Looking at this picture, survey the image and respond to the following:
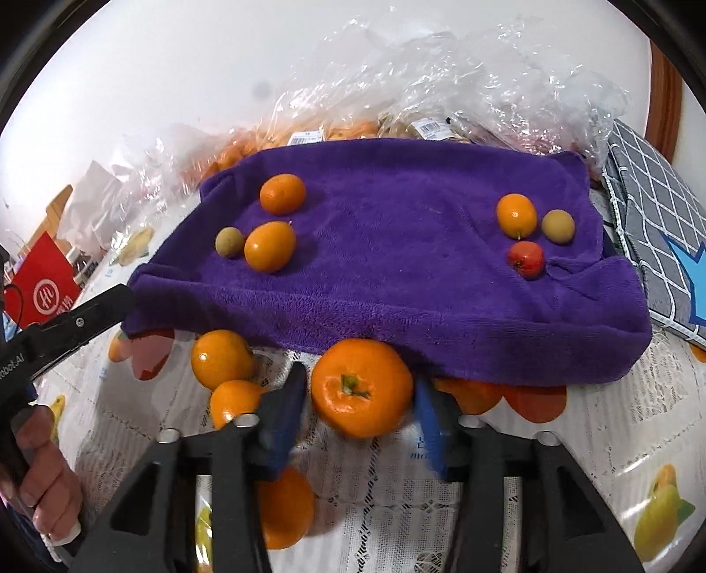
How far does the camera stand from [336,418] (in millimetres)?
93

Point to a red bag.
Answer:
[42, 287]

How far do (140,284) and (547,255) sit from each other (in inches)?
11.30

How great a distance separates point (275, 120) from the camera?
313mm

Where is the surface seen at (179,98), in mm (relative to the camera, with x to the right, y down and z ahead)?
(-337, -381, 321)

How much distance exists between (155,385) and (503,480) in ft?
0.637

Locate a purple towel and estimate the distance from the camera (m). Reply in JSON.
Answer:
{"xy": [397, 265], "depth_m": 0.170}

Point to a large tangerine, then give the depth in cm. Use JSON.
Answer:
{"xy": [362, 388], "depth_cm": 9.4}

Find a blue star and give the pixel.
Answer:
(696,276)

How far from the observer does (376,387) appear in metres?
0.095

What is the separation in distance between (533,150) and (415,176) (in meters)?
0.151

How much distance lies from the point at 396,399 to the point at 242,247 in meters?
0.164

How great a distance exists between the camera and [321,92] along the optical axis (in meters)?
0.292

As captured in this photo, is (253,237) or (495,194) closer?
(253,237)

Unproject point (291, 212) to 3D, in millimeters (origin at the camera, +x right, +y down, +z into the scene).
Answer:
(-57, -76, 222)

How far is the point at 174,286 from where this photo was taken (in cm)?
14.1

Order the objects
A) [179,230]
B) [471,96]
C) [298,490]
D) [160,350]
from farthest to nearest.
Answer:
1. [471,96]
2. [179,230]
3. [160,350]
4. [298,490]

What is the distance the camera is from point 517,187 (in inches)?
8.02

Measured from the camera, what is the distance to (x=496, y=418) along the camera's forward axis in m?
0.107

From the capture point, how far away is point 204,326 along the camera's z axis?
0.497 feet

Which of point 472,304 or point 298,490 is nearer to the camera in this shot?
point 298,490
